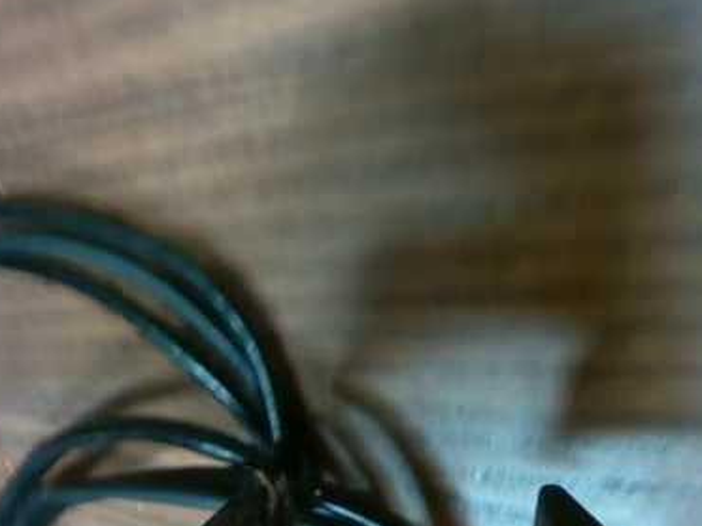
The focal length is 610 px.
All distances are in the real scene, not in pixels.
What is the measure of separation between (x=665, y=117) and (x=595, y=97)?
0.010 meters

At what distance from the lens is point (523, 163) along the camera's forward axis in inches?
3.63

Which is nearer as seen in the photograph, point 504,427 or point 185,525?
point 504,427

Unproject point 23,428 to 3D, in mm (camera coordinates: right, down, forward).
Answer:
(-76, 39, 151)

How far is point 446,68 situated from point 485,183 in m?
0.018

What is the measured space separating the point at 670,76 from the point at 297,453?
0.303 feet

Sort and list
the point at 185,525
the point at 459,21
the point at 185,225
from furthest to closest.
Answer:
the point at 185,525, the point at 185,225, the point at 459,21

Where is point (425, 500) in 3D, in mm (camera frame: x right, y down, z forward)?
(14, 46, 115)

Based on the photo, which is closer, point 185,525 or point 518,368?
point 518,368

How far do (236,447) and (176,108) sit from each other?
6.6cm

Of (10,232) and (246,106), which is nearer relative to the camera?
(246,106)

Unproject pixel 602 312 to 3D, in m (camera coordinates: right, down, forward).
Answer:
(0.040, 0.008, 0.093)

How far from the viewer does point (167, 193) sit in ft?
0.388

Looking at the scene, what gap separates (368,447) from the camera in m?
0.117

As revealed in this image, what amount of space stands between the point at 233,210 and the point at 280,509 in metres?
0.054

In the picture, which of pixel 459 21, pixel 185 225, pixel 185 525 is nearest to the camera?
pixel 459 21

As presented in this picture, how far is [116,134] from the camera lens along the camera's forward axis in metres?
0.119

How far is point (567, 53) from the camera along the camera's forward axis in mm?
86

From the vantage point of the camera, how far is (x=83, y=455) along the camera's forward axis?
14.5cm

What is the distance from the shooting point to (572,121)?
88 mm

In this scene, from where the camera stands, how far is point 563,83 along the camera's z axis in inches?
3.44

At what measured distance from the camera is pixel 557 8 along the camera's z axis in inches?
3.35

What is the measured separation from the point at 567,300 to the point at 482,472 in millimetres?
37
